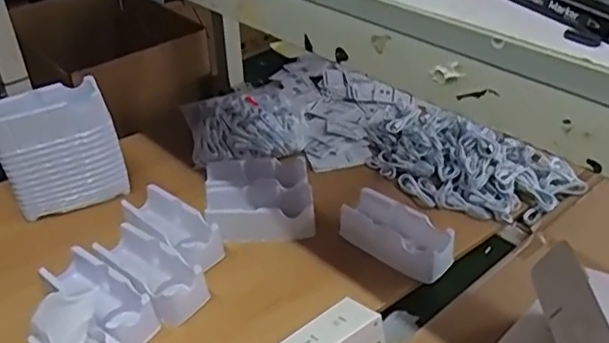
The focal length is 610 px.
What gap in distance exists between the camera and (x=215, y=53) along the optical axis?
1.387m

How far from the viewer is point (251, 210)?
0.907m

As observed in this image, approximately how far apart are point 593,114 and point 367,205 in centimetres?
60.4

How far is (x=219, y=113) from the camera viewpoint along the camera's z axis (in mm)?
1097

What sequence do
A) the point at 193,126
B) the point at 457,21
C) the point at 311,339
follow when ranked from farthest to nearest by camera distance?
the point at 193,126, the point at 311,339, the point at 457,21

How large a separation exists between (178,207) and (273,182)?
0.151 meters

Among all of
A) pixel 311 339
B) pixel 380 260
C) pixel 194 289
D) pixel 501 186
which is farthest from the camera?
pixel 501 186

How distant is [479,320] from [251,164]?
0.442m

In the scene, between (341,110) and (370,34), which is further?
(341,110)

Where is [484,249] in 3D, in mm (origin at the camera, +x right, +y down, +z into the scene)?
(273, 117, 920)

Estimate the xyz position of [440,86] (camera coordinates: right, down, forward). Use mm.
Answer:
(85, -53, 379)

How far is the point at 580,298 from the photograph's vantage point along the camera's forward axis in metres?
0.637

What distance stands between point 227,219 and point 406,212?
0.261 m

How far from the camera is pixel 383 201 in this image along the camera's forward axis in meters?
0.899

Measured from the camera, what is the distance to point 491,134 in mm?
1030

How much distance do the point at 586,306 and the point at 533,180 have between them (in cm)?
39.5

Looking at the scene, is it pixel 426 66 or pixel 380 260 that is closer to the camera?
pixel 426 66

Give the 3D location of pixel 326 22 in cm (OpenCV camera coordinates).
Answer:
(1.6, -10.7, 43.4)

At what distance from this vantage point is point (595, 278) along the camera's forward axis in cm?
64.5

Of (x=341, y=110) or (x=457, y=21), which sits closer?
(x=457, y=21)

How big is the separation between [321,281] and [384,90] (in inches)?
21.74

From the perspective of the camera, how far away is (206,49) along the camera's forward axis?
1.383 metres

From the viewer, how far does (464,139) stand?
1.033 m
